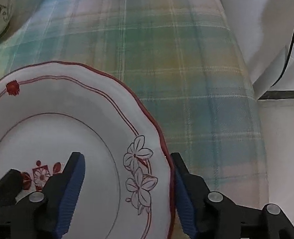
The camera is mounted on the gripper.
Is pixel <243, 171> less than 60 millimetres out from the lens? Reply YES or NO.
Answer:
NO
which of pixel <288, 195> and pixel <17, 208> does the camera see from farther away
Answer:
pixel <288, 195>
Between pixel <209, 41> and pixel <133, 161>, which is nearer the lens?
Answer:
pixel <133, 161>
